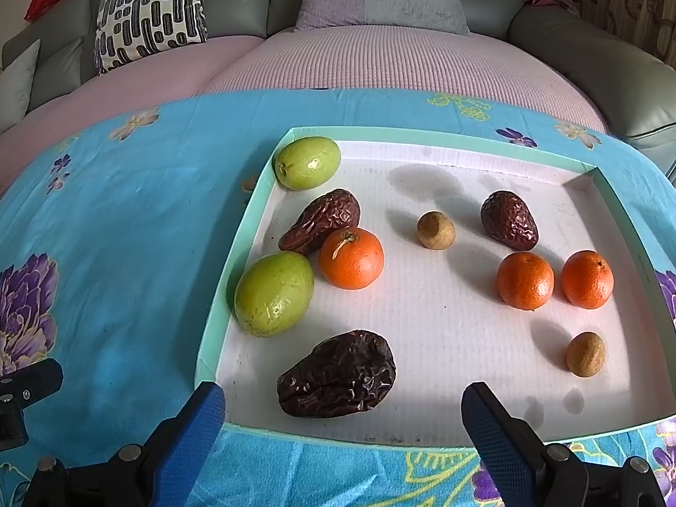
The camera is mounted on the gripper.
If the dark wrinkled date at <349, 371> and the small olive-brown round fruit at <584, 352> swapped places, would the dark wrinkled date end up farther left in the picture? Return JSON.
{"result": "no"}
If a scanner moves across this frame right to left, which of the dark wrinkled date or the small olive-brown round fruit at <584, 352> gets scanned earlier? Return JSON.
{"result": "the small olive-brown round fruit"}
